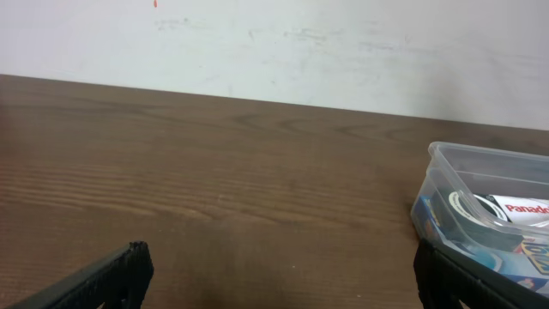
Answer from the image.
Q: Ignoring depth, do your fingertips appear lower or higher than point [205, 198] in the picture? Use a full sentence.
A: The fingertips are lower in the picture.
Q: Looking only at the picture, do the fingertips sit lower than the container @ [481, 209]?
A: Yes.
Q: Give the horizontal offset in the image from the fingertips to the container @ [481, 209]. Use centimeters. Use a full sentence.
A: Lining my fingers up with the container @ [481, 209] takes a sideways move of 17.8 centimeters right.
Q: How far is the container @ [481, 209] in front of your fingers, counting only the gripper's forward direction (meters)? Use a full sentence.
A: The remaining forward travel before the fingers are even with the container @ [481, 209] is 0.123 meters.
